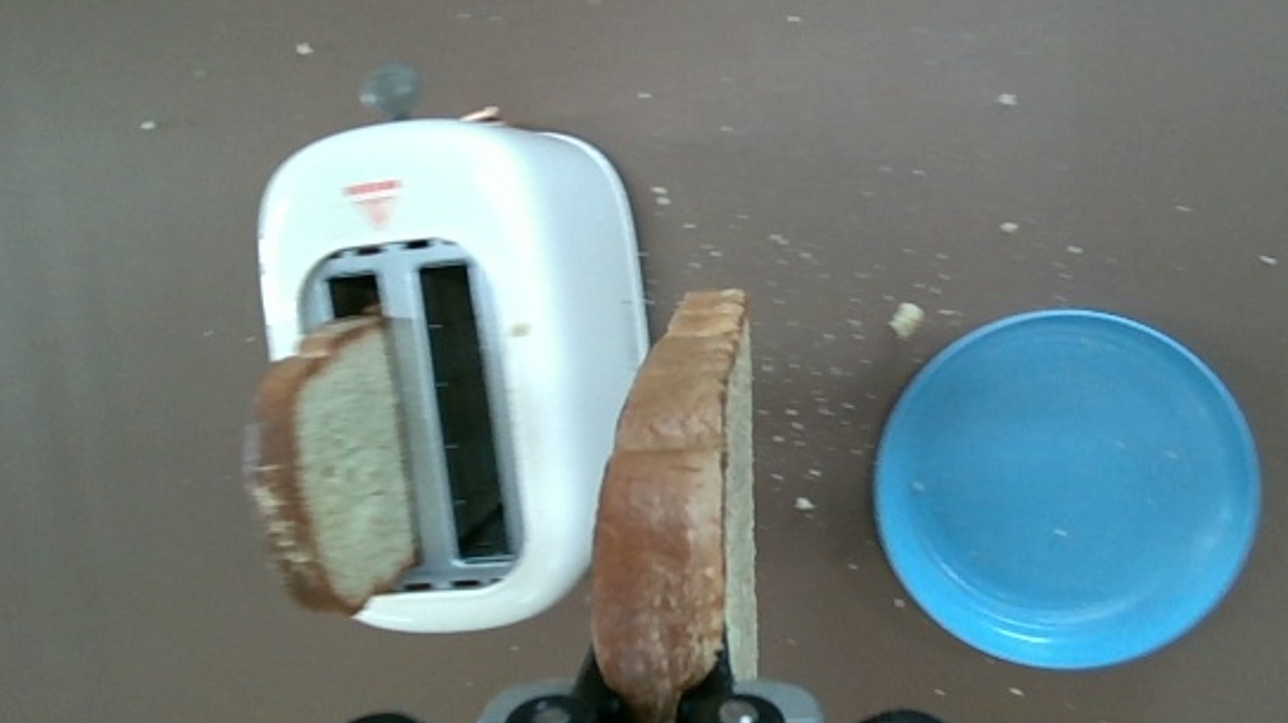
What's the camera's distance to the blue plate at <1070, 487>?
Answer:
About 50.8cm.
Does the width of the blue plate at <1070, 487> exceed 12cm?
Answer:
Yes
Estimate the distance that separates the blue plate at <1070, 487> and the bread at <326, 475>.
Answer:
~38.2cm
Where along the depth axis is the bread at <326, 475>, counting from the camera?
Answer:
Around 33.5cm.
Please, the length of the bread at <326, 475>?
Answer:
I'd put the bread at <326, 475> at 10.6cm.
